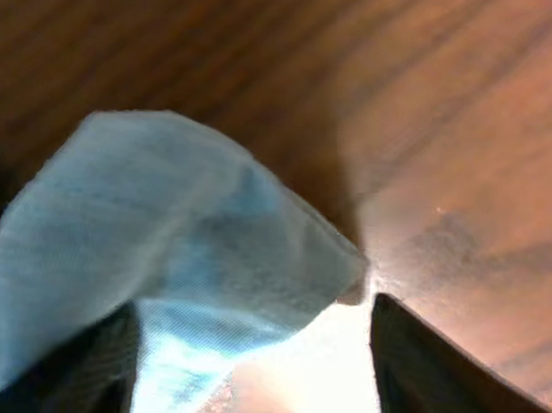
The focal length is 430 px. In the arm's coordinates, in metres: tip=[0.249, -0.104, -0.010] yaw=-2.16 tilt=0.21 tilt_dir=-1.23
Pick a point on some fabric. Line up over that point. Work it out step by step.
Fabric: at (152, 223)
Going straight down, the gripper lands at: (248, 330)
Gap right in the image ≈ -0.020 m
Gap up in the image ≈ 0.028 m
Image right, in the arm's axes = (cos(yaw), sin(yaw)) = (cos(-2.16), sin(-2.16)) = (-0.556, -0.831)
Image up, in the arm's axes = (-sin(yaw), cos(yaw)) = (0.831, -0.556)
Move = gap right × image right + gap up × image up = -0.020 × (-0.556, -0.831) + 0.028 × (0.831, -0.556) = (0.034, 0.001) m
Goal = tip + move = (0.249, -0.104) + (0.034, 0.001) = (0.283, -0.103) m
Length of the move = √(0.034² + 0.001²) = 0.034 m
Lined up before moving (within 0.02 m)? 0.034 ≥ 0.02, so no
